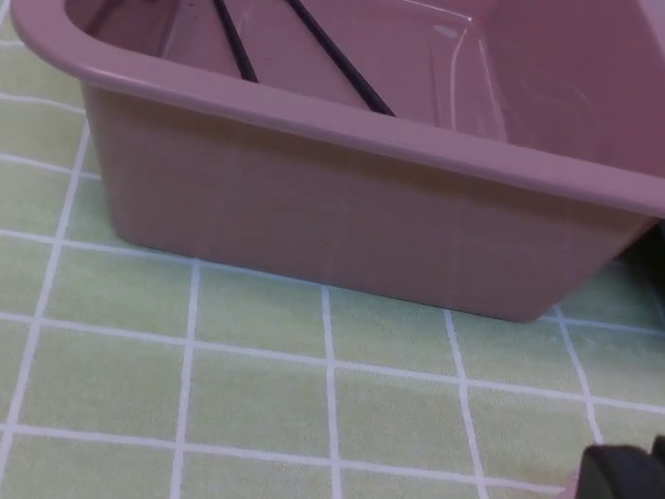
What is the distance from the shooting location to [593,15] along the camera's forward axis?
15.32 inches

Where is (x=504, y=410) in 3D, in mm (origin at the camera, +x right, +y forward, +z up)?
(59, 300, -55)

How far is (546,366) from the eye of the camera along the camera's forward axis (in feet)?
1.055

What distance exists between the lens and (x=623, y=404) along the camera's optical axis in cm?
31.8

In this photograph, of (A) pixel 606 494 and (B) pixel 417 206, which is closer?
(A) pixel 606 494

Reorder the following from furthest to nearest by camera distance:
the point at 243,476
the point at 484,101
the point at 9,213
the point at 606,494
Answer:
the point at 484,101 → the point at 9,213 → the point at 243,476 → the point at 606,494

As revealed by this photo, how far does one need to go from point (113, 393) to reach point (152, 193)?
66mm

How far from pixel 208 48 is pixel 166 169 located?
0.164m

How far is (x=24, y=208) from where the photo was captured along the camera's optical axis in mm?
309

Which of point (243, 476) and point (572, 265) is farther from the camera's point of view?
point (572, 265)

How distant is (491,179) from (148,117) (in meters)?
0.099

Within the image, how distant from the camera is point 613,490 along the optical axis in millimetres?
102

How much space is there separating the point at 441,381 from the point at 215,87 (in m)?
0.131

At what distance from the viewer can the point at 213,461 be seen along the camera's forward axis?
0.254 m

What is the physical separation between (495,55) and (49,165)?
255mm

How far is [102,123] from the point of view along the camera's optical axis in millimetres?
256

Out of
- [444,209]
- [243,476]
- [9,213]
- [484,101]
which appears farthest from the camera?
[484,101]

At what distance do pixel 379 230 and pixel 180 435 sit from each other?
0.305ft

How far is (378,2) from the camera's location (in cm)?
50.1

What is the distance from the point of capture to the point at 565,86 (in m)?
0.394

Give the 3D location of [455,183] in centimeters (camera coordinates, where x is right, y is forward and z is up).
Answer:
(3.7, 26.6, 2.0)

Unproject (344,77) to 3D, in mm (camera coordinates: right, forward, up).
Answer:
(6, 432, 84)

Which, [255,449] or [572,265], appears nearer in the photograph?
[255,449]
